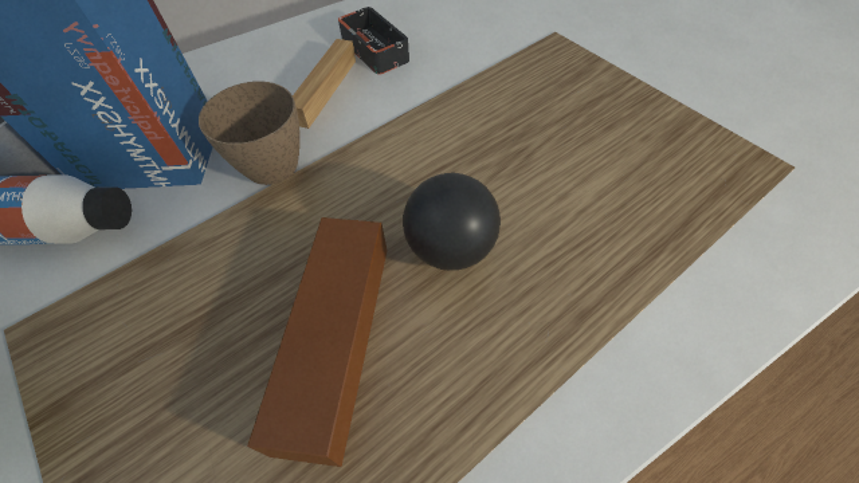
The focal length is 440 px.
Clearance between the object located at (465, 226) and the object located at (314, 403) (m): 0.014
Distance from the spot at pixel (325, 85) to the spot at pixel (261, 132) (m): 0.076
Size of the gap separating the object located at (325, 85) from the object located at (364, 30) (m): 0.005
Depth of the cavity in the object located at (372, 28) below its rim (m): 0.020
